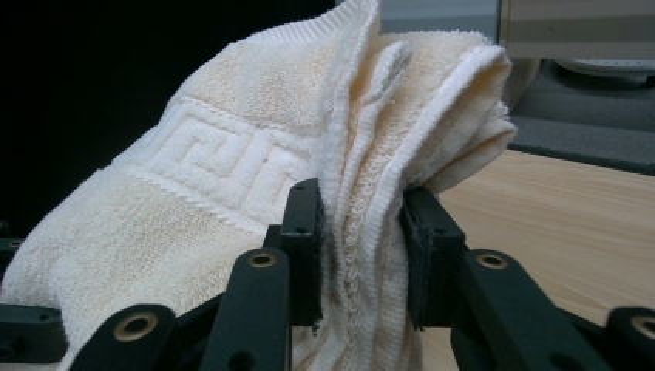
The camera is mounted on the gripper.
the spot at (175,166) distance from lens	12.6 centimeters
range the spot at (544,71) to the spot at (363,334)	202.1 centimeters
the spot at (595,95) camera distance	142.7 centimeters
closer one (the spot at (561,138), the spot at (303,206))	the spot at (303,206)
